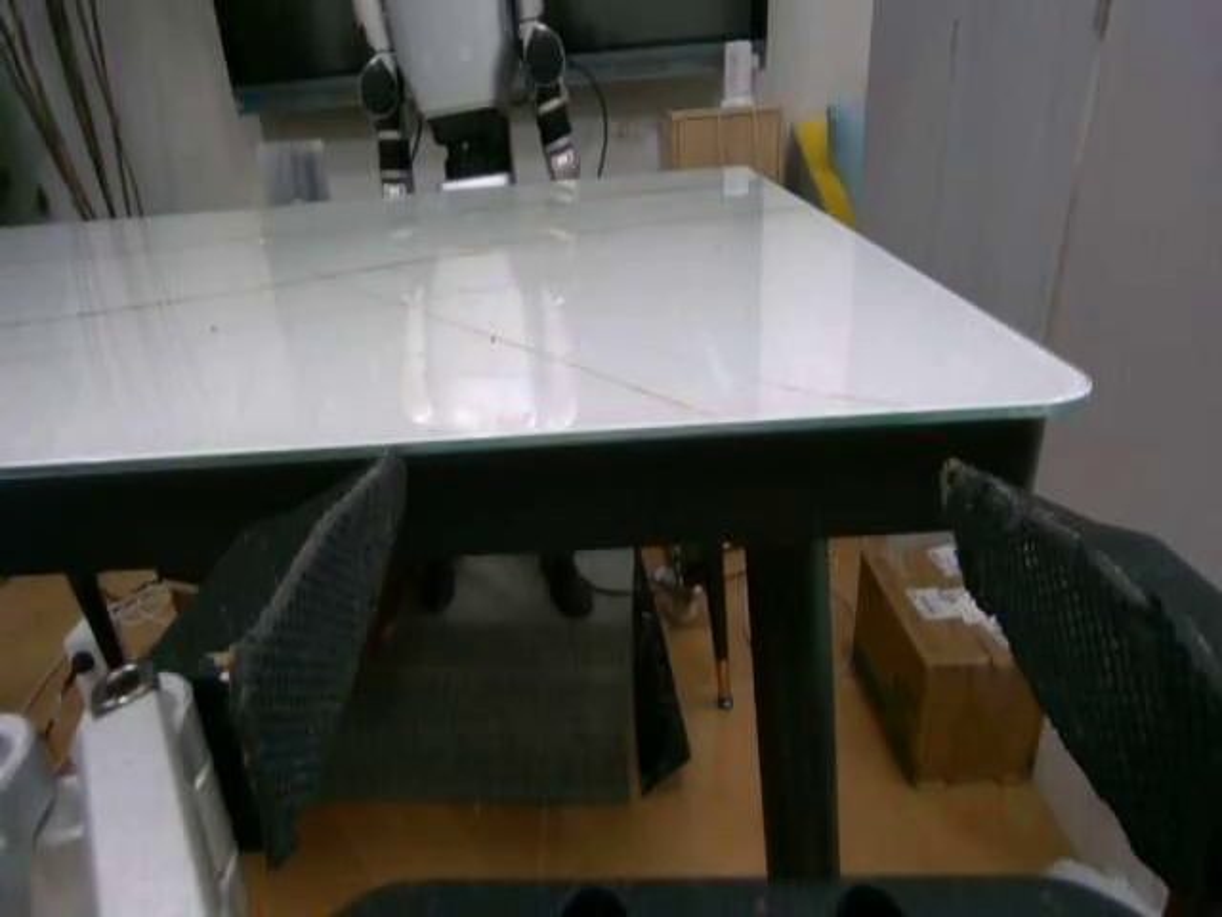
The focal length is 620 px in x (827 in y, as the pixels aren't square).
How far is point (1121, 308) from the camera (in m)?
0.824
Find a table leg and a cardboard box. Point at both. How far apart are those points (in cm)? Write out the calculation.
Table leg: at (787, 577), depth ≈ 32.1 cm
Cardboard box: at (951, 696), depth ≈ 97.7 cm
Offset in the image plane ≈ 51.8 cm
Depth offset = 97.7 - 32.1 = 65.6 cm
Straight-line distance = √(offset in the image plane² + depth offset²) = √(51.8² + 65.6²) = 83.6 cm
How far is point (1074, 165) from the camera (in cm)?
90.0
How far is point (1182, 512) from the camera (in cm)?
74.2
